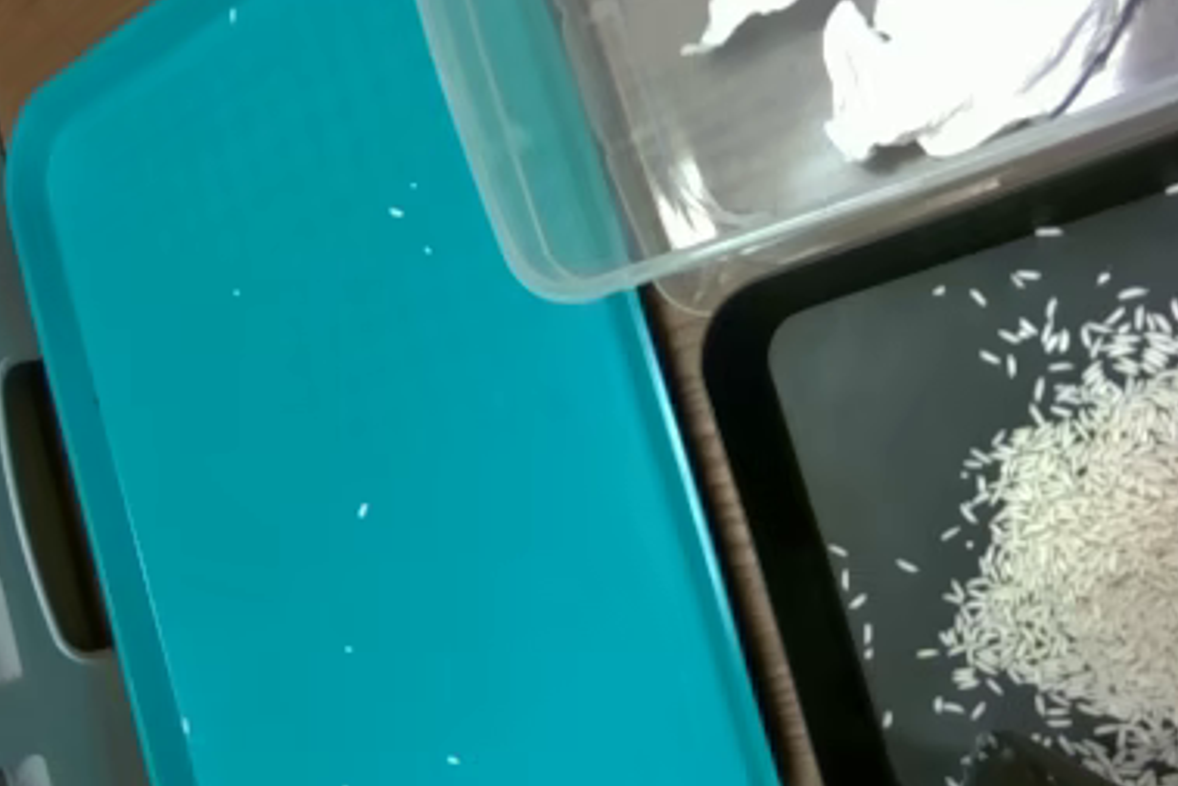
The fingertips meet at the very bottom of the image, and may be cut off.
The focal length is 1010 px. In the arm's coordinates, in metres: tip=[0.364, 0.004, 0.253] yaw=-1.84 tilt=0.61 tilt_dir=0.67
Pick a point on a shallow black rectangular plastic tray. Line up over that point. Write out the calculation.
Shallow black rectangular plastic tray: at (856, 396)
Going straight down, the gripper lands at: (873, 463)
Error right in the image ≈ -0.006 m
Error up in the image ≈ 0.021 m
Image right, in the arm's axes = (cos(yaw), sin(yaw)) = (cos(-1.84), sin(-1.84)) = (-0.266, -0.964)
Image up, in the arm's axes = (-sin(yaw), cos(yaw)) = (0.964, -0.266)
Move = error right * image right + error up * image up = -0.006 * (-0.266, -0.964) + 0.021 * (0.964, -0.266) = (0.022, 0.000) m
Target = tip + move = (0.364, 0.004) + (0.022, 0.000) = (0.386, 0.004) m
Distance to move = sqrt(0.022^2 + 0.000^2) = 0.022 m
Lined up to begin with (within 0.02 m)? 0.022 >= 0.02, so no
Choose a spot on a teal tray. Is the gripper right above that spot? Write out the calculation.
Teal tray: at (427, 644)
Going straight down, the gripper lands at: (873, 463)
Error right in the image ≈ -0.168 m
Error up in the image ≈ -0.087 m
Image right, in the arm's axes = (cos(yaw), sin(yaw)) = (cos(-1.84), sin(-1.84)) = (-0.266, -0.964)
Image up, in the arm's axes = (-sin(yaw), cos(yaw)) = (0.964, -0.266)
Move = error right * image right + error up * image up = -0.168 * (-0.266, -0.964) + (-0.087) * (0.964, -0.266) = (-0.039, 0.185) m
Target = tip + move = (0.364, 0.004) + (-0.039, 0.185) = (0.325, 0.189) m
Distance to move = sqrt((-0.039)^2 + 0.185^2) = 0.189 m
Lined up (within 0.02 m)? 0.189 >= 0.02, so no
